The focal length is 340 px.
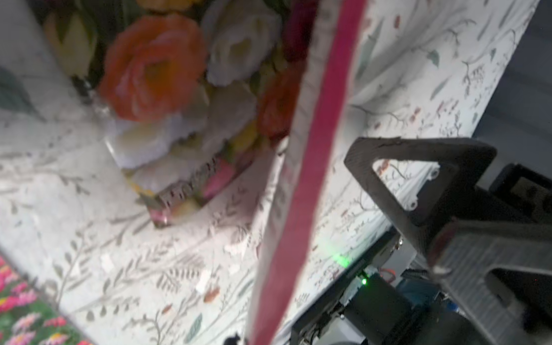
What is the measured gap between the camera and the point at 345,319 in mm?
420

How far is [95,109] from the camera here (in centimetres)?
8.8

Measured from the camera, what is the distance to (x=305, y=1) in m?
0.12

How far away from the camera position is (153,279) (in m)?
0.15

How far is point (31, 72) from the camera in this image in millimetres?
73

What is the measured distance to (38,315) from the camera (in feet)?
0.35

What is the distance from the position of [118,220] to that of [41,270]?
2.8cm

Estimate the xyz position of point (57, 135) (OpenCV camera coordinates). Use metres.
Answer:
(-0.060, -0.009, 0.085)

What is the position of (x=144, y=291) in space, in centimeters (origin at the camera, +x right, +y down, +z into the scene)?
(-6.0, 5.0, 14.6)

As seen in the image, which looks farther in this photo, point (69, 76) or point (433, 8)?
point (433, 8)

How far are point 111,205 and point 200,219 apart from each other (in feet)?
0.15

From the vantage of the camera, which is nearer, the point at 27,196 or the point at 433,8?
the point at 27,196

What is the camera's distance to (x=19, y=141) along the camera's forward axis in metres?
0.08

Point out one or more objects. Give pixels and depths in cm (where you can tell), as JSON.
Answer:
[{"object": "mixed-bloom packet", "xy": [165, 20], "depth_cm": 8.8}, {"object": "hollyhock packet", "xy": [315, 134]}, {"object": "counter", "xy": [67, 226], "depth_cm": 10.1}]

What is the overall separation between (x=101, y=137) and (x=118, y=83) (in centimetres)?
1.7

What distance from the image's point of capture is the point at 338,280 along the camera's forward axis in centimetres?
39.5

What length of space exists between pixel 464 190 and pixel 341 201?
92 millimetres

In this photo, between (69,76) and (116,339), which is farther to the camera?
(116,339)
